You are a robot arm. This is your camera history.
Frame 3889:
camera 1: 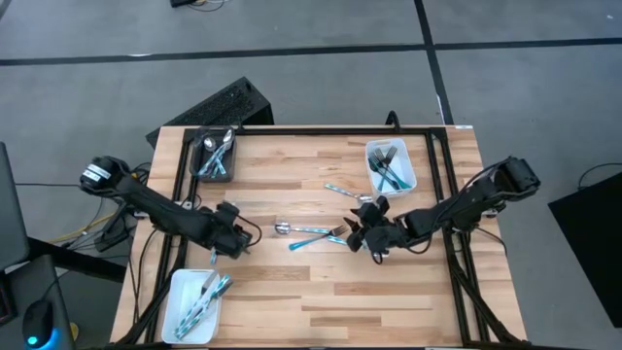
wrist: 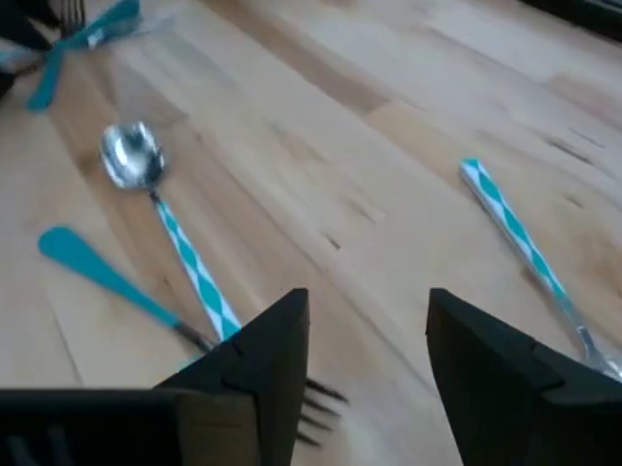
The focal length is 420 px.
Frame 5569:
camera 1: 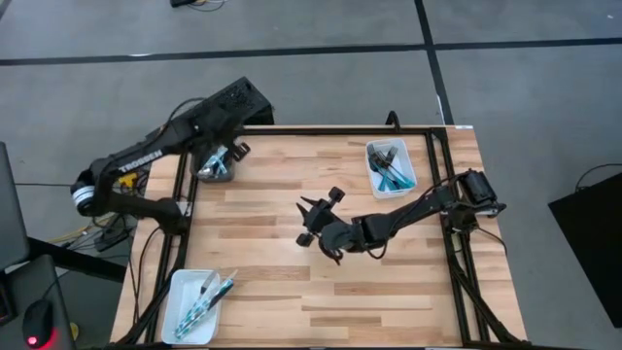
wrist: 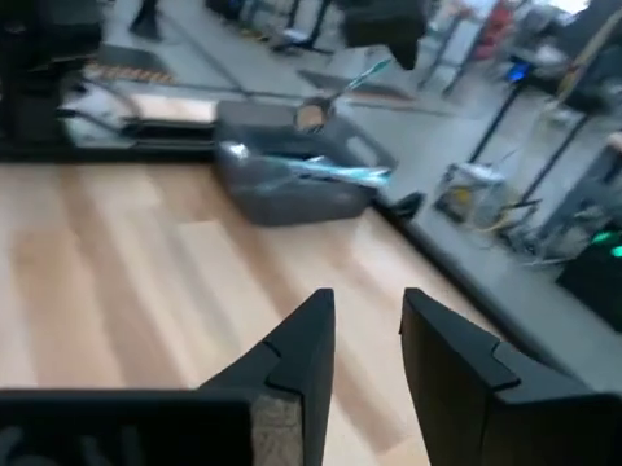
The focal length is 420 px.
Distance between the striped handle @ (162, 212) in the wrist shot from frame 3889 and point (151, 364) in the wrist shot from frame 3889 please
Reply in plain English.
Somewhere around 91 mm.
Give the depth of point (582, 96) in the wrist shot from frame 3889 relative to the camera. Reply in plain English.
Looks like 291 mm.
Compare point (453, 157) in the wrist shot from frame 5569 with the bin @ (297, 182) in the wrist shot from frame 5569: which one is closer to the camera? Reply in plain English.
The bin @ (297, 182) in the wrist shot from frame 5569 is closer.
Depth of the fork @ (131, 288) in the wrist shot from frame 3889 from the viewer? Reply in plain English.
It's roughly 222 mm from the lens.
